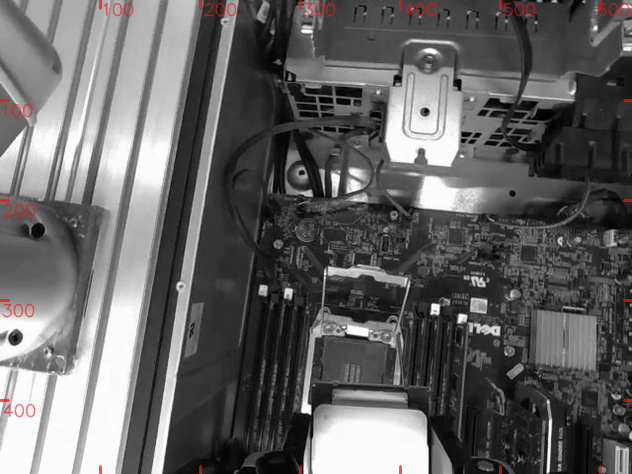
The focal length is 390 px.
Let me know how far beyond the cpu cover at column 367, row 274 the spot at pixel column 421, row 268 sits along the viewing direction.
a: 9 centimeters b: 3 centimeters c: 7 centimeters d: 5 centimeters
d: 5 centimeters
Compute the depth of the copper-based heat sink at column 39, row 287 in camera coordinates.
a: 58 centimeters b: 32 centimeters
b: 32 centimeters
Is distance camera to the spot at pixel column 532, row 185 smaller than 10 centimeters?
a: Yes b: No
b: No
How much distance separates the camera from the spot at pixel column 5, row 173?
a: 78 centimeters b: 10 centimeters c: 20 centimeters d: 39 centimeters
d: 39 centimeters
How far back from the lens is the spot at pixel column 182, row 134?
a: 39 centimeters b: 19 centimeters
b: 19 centimeters
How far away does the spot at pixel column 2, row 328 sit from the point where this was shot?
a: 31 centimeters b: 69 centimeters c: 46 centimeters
a: 31 centimeters
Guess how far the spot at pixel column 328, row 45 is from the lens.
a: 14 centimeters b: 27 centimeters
b: 27 centimeters
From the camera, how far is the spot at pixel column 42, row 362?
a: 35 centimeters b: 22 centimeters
a: 35 centimeters
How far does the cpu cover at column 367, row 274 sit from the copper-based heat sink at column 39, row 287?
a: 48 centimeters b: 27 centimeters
b: 27 centimeters
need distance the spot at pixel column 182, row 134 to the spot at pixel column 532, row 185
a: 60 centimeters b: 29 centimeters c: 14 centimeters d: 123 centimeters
b: 29 centimeters
